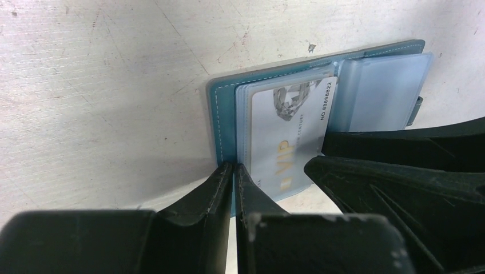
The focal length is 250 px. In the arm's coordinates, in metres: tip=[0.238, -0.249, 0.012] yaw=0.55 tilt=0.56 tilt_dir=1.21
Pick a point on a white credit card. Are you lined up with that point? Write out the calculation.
White credit card: at (290, 108)
Going straight down, the gripper lands at: (228, 162)
Offset right in the image ≈ 0.033 m
Offset up in the image ≈ 0.035 m
Image right, in the arm's axes = (cos(yaw), sin(yaw)) = (cos(0.55), sin(0.55)) = (0.853, 0.523)
Image up, in the arm's axes = (-sin(yaw), cos(yaw)) = (-0.523, 0.853)
Move = offset right * image right + offset up * image up = 0.033 * (0.853, 0.523) + 0.035 * (-0.523, 0.853) = (0.010, 0.047) m
Target = tip + move = (0.238, -0.249) + (0.010, 0.047) = (0.248, -0.202) m
Distance to move = sqrt(0.010^2 + 0.047^2) = 0.048 m
Lined up (within 0.02 m)? 0.048 >= 0.02, so no
